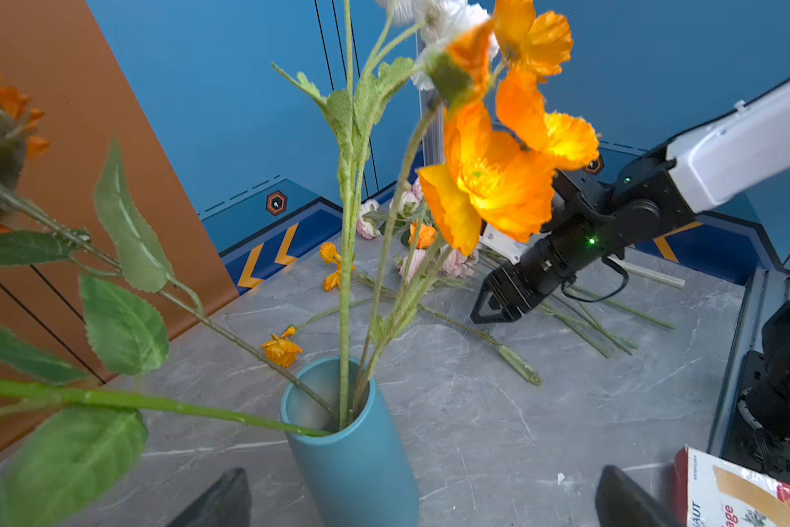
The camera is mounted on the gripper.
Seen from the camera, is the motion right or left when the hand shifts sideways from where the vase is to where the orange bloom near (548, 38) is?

right

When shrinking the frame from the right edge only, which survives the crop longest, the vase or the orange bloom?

the vase

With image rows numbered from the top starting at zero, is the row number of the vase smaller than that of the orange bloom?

no

